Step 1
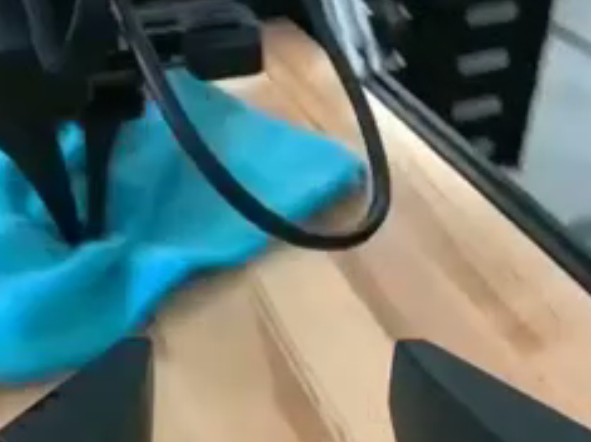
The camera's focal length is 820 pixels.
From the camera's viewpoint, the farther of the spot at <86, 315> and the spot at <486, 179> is the spot at <486, 179>.
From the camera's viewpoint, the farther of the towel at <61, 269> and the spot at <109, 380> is the towel at <61, 269>.
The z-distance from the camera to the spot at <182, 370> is 0.337 m.
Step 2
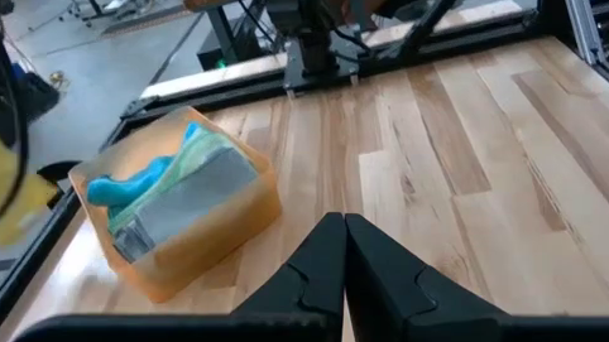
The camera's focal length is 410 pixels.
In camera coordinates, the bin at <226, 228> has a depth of 0.425 m.
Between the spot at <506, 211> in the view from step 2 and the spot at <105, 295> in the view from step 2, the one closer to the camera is the spot at <506, 211> in the view from step 2.
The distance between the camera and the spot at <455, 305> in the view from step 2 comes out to 0.060 m.
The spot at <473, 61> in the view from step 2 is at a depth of 0.618 m.
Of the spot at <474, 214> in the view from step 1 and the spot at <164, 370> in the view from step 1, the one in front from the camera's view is the spot at <164, 370> in the view from step 1.
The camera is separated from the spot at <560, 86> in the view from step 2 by 0.510 m.
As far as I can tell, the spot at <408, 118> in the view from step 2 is 0.548 m from the camera.
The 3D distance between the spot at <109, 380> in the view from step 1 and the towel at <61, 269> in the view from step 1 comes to 0.283 m.
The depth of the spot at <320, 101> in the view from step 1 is 0.529 m.
